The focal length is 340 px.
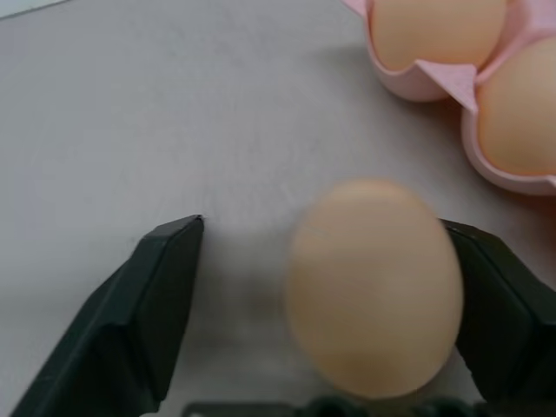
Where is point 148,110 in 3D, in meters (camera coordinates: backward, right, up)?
(-0.119, -0.046, 0.035)

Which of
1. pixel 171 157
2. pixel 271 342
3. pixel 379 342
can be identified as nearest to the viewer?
pixel 379 342

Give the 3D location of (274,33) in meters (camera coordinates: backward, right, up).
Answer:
(-0.137, -0.002, 0.071)

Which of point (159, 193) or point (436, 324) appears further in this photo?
point (159, 193)

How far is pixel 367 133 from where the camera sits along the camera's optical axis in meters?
0.12

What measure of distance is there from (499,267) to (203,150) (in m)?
0.09

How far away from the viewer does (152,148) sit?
11.2 centimetres

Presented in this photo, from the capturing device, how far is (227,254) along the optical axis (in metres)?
0.10

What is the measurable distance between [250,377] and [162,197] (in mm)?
57

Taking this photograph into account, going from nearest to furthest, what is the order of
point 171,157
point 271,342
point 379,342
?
point 379,342 < point 271,342 < point 171,157

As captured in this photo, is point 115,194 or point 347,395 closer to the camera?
point 347,395

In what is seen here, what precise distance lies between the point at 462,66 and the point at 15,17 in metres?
0.16

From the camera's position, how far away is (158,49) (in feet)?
0.43

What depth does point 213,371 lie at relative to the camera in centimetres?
8.4

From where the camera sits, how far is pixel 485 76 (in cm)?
8.9

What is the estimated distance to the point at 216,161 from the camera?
0.364ft

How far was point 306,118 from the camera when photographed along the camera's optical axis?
0.387 ft

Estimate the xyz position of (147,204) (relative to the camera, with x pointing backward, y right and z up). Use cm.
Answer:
(-10.3, -4.0, 0.2)

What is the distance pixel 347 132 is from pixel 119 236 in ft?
0.26

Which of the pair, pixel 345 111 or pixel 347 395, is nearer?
pixel 347 395

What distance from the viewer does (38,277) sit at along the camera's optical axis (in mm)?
90

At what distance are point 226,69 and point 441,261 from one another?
0.330 feet
